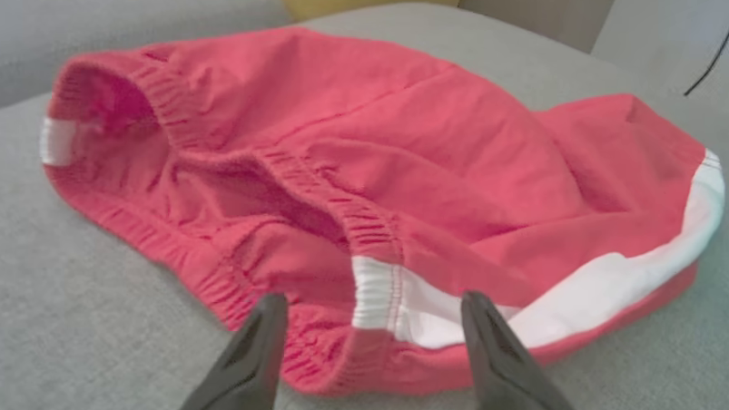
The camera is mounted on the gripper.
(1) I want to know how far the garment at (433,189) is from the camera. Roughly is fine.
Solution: Its depth is about 19 cm.
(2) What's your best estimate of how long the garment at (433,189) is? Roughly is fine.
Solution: Looks like 28 cm.
